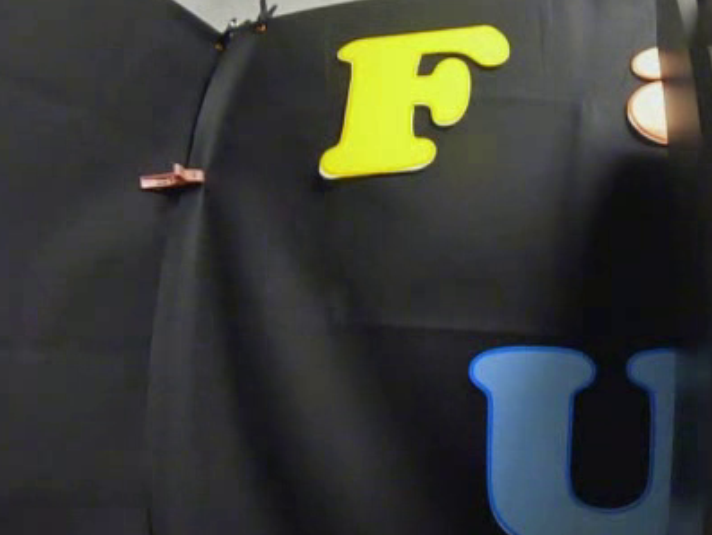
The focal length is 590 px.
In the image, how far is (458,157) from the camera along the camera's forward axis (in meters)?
0.830

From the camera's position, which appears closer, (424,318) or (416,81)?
(424,318)

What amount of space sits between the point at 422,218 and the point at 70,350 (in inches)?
20.87

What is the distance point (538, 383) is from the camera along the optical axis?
69.8 centimetres

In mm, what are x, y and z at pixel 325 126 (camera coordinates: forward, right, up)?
(927, -59, 265)

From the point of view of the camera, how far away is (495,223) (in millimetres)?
779

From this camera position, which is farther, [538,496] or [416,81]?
[416,81]

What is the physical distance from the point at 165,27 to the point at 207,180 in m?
0.369

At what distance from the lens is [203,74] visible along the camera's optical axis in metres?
1.042

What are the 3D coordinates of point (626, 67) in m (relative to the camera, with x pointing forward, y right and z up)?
(0.786, 0.386, 0.383)

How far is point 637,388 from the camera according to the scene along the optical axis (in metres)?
0.650

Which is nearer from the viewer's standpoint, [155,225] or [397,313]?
[397,313]

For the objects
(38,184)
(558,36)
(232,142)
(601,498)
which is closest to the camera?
(601,498)

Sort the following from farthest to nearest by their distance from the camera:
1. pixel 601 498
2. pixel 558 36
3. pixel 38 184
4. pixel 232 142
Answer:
pixel 232 142
pixel 558 36
pixel 38 184
pixel 601 498

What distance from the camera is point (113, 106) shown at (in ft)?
2.780

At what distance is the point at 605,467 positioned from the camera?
25.05 inches

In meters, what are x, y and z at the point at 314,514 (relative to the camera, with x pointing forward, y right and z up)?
(0.749, -0.072, -0.390)

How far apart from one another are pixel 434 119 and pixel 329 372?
0.459 meters

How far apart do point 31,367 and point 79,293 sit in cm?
13.8

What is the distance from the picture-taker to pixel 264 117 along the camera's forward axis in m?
0.976

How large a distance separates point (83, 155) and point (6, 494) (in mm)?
531

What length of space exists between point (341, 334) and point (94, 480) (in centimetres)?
42.2

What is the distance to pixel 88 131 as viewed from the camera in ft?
2.628
